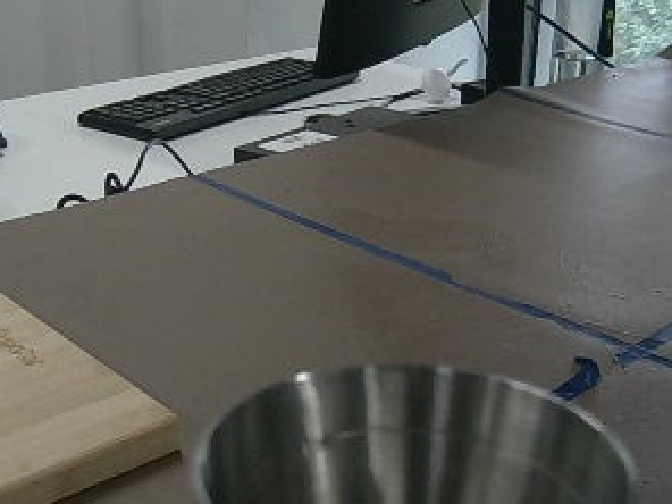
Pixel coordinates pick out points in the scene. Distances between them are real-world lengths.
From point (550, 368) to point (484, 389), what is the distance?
1.102 feet

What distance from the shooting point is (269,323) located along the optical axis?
23.50 inches

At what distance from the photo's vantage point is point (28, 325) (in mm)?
547

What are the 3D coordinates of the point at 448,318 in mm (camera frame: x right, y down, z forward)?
(64, 38, 605)

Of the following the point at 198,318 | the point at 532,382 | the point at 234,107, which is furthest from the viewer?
the point at 234,107

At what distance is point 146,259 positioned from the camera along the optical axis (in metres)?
0.68

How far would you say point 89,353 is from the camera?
1.828ft

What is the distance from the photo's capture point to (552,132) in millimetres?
980

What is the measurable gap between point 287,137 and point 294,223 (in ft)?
1.13

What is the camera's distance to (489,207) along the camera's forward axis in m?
0.78

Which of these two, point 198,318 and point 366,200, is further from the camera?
point 366,200

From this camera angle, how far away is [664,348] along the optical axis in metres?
0.58

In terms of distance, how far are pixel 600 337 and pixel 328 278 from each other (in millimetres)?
169

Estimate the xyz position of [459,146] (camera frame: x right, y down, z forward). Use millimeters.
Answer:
(109, -93, 935)

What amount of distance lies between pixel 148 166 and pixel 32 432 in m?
0.77

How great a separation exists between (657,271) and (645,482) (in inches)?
9.83

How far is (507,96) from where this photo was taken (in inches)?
43.56

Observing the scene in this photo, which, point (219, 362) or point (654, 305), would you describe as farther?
point (654, 305)

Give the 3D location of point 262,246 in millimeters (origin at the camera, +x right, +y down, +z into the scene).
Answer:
(-49, -4, 703)

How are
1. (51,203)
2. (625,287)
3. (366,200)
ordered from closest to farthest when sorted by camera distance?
(625,287) → (366,200) → (51,203)

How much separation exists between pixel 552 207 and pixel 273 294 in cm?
25.8

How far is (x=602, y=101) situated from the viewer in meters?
1.10
